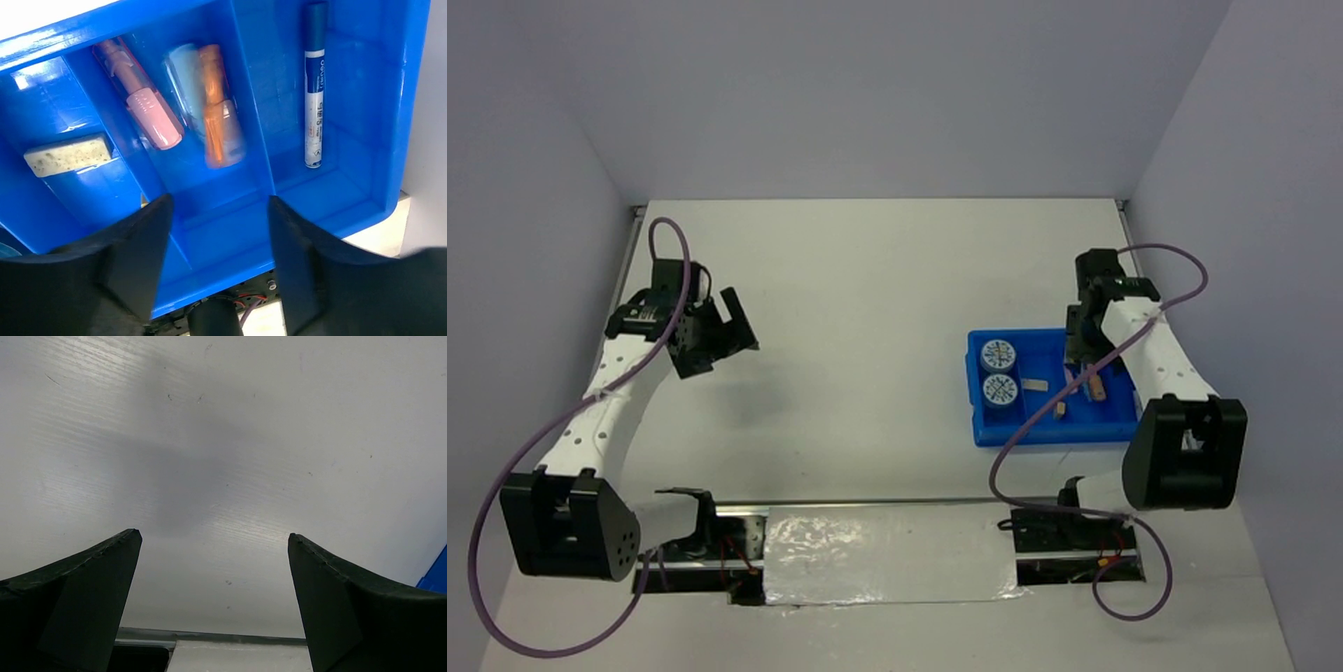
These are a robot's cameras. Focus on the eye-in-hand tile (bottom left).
To be level with the blue tray located at 436,576, the gripper must still advance 10.1 cm.
Laterally, the blue tray located at 436,576 lies away from the gripper tips by 33.0 cm right.
